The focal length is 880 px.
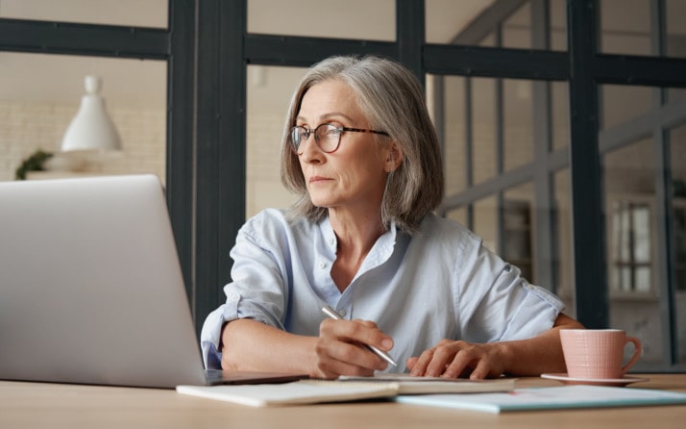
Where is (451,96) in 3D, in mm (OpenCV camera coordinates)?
(394, -429, 3207)

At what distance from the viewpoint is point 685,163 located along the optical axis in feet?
11.4

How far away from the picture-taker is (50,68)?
295 cm

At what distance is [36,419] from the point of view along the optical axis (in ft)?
2.65

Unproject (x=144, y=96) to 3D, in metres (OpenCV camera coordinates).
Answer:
(-0.68, -0.40, 3.03)

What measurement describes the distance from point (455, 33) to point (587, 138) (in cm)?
62

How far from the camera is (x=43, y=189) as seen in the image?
3.57 ft

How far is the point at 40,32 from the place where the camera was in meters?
2.91

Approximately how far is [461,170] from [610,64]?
0.68m

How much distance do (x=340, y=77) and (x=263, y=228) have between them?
397mm

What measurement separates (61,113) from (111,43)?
0.52 metres

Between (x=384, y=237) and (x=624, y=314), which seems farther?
(x=624, y=314)

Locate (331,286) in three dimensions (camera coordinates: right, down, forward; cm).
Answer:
(-2, 16, 196)

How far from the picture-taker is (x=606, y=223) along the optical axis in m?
3.29

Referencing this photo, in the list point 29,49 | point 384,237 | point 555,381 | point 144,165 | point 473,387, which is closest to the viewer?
point 473,387

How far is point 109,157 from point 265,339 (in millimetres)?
5940

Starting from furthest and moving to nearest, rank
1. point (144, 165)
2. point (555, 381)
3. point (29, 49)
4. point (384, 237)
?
point (144, 165), point (29, 49), point (384, 237), point (555, 381)

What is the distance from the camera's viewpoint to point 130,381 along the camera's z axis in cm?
114

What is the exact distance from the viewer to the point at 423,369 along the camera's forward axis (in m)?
1.41

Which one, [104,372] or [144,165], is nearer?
[104,372]

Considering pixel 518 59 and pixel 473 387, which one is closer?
pixel 473 387

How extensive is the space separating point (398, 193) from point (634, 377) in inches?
32.7

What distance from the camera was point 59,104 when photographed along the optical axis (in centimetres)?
317
